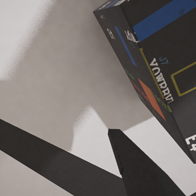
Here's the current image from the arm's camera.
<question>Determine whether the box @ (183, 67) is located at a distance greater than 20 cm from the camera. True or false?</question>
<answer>false</answer>
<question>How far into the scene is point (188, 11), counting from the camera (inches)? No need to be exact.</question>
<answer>Looks like 3 in.</answer>
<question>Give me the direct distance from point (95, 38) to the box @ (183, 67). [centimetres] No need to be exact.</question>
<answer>About 9 cm.</answer>
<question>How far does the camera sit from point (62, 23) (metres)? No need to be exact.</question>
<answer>Estimated at 0.14 m.</answer>
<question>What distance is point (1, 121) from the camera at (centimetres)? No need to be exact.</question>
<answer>It's about 18 cm away.</answer>
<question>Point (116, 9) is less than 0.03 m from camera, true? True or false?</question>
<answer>false</answer>
